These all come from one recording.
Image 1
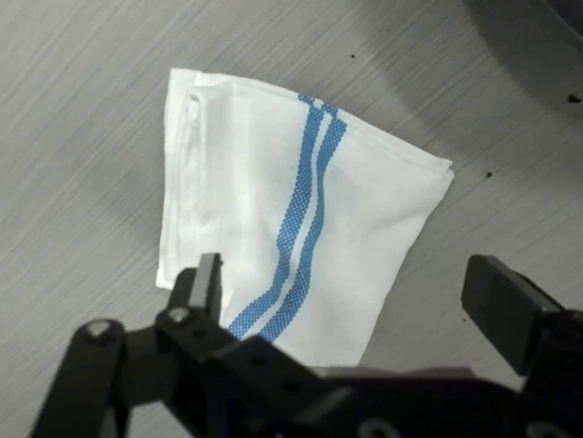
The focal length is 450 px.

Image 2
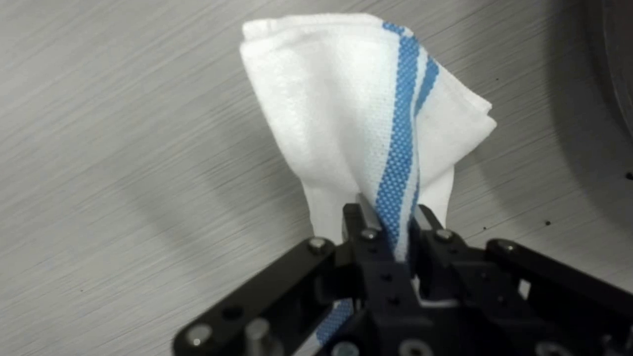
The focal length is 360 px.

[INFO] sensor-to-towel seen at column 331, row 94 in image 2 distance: 153 mm.
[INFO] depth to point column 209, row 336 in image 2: 81 mm.
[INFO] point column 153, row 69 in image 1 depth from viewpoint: 235 mm.
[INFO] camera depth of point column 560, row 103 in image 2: 224 mm.
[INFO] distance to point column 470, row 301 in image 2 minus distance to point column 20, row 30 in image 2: -122 mm.
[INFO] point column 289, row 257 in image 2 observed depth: 113 mm.
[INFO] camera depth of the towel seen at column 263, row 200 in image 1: 243 mm.
